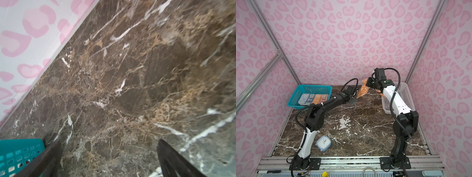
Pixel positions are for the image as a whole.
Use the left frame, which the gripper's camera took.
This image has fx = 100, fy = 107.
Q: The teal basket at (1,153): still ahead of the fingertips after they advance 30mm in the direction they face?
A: yes
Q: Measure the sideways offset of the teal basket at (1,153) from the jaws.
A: 18cm left
